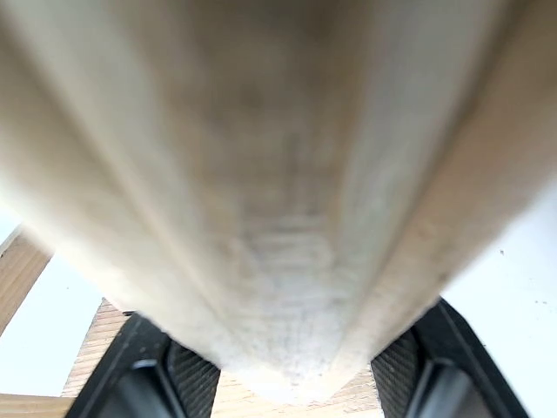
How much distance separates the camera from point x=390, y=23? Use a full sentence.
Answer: Relative to the camera, point x=390, y=23 sits at a depth of 4.2 cm.
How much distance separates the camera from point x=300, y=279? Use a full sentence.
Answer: Relative to the camera, point x=300, y=279 sits at a depth of 6.1 cm.
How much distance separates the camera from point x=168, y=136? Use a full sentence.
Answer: Relative to the camera, point x=168, y=136 sits at a depth of 5.0 cm.
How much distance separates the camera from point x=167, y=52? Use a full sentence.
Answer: Relative to the camera, point x=167, y=52 sits at a depth of 4.4 cm.
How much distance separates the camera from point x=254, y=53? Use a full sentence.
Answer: Relative to the camera, point x=254, y=53 sits at a depth of 4.3 cm.
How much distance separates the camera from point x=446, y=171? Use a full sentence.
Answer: Relative to the camera, point x=446, y=171 sits at a depth of 5.1 cm.
